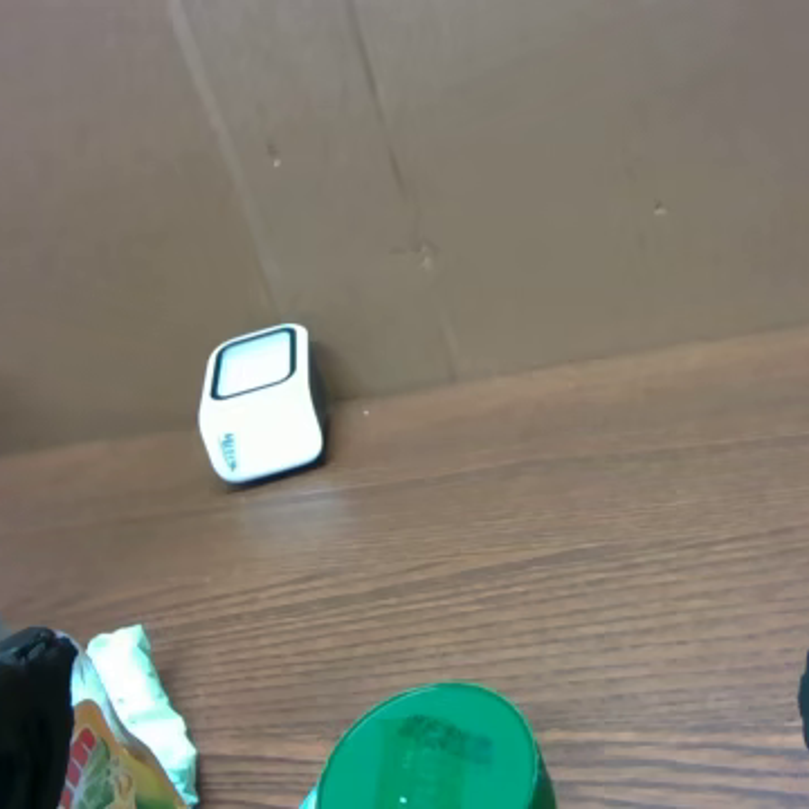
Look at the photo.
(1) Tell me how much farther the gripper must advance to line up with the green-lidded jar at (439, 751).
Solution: Around 7.7 centimeters.
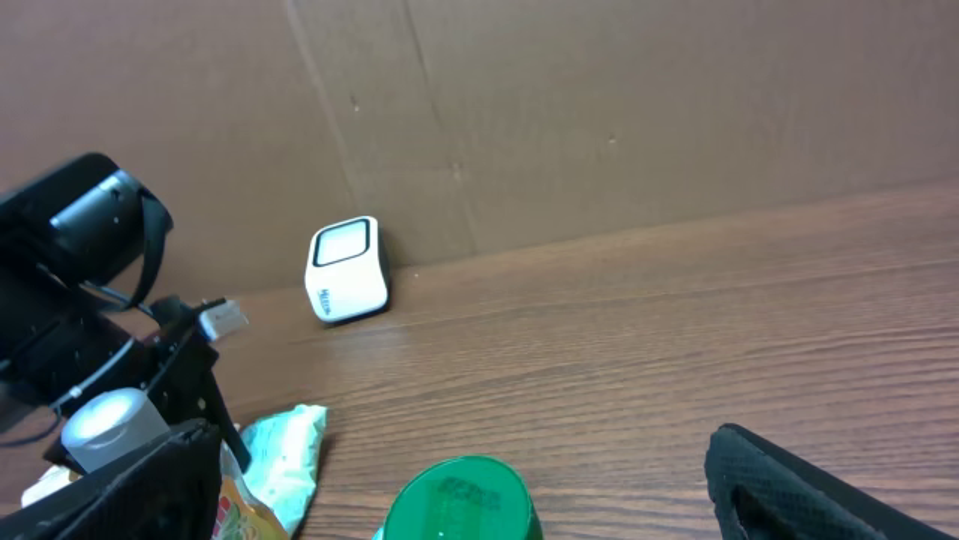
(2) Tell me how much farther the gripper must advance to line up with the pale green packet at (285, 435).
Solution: Around 21.2 centimeters.
